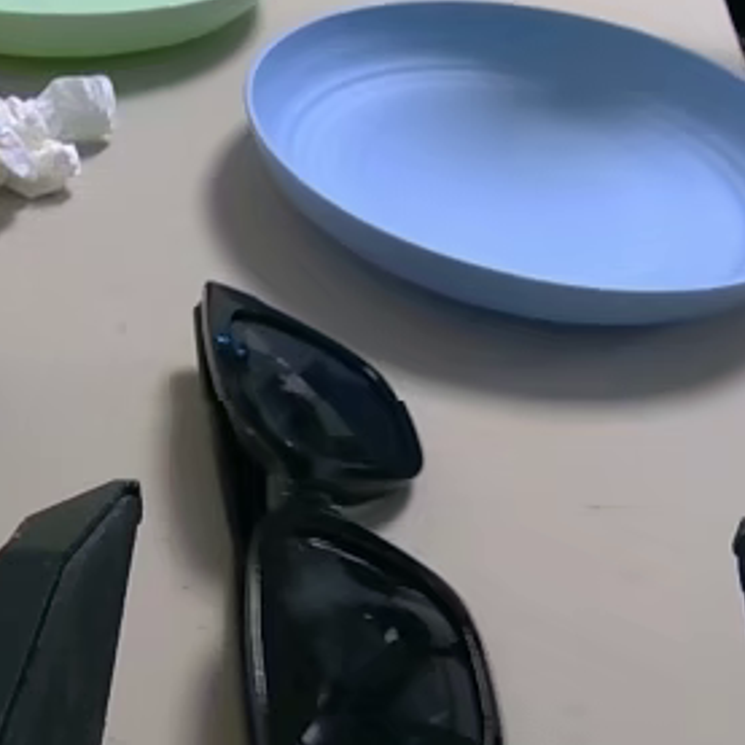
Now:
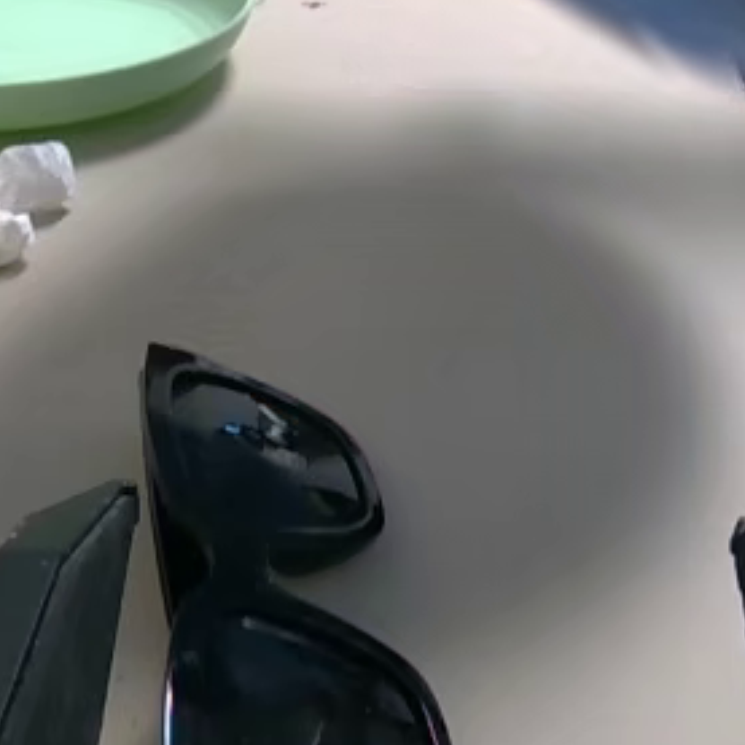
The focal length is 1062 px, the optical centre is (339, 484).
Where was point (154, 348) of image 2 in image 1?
[213, 286]
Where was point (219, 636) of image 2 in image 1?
[288, 551]
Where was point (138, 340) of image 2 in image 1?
[184, 275]
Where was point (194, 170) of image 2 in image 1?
[230, 113]
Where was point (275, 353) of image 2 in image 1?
[314, 297]
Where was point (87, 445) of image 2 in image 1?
[142, 372]
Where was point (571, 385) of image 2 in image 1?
[588, 348]
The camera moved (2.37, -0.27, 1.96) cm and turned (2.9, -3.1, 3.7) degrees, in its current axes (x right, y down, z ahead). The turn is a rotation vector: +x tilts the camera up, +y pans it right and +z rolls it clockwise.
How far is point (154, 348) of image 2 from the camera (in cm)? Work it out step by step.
Same point in image 1: (213, 286)
Lens distortion: small
With the camera's turn undone = (213, 286) rotated by (-2.9, 3.1, -3.7) degrees = (261, 349)
Parallax in x = 261 - 154 = 107 px
Pixels from centre = 261 - 339 = -78 px
Depth = (focal length * move right - pixels from centre * move ahead) / parallax = (1062 * 2.37 - (-78) * 1.96) / 107 = (2516.94 - (-152.88)) / 107 = 2669.82 / 107 = 25.0 cm
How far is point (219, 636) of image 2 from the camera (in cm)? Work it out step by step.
Same point in image 1: (288, 551)
Lens distortion: small
With the camera's turn undone = (288, 551) rotated by (-2.9, 3.1, -3.7) degrees = (352, 606)
Parallax in x = 352 - 219 = 133 px
Pixels from centre = 352 - 339 = 13 px
Depth = (focal length * move right - pixels from centre * move ahead) / parallax = (1062 * 2.37 - 13 * 1.96) / 133 = (2516.94 - 25.48) / 133 = 2491.46 / 133 = 18.7 cm
